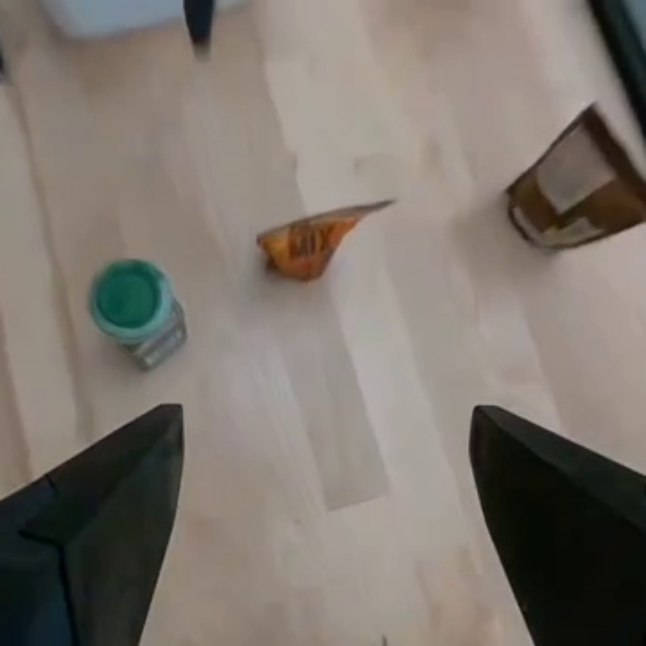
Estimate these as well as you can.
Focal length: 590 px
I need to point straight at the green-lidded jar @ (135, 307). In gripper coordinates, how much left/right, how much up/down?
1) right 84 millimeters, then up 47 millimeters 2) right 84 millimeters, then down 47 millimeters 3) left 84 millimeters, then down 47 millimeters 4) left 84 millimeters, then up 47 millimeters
3
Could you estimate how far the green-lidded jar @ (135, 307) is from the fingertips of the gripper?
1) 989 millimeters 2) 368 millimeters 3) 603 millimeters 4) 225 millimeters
4
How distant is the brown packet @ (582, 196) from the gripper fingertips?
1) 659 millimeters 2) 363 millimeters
2
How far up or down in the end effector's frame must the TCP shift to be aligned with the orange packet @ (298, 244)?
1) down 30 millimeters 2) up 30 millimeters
1
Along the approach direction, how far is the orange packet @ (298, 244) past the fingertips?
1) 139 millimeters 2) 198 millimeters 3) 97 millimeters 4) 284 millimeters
4
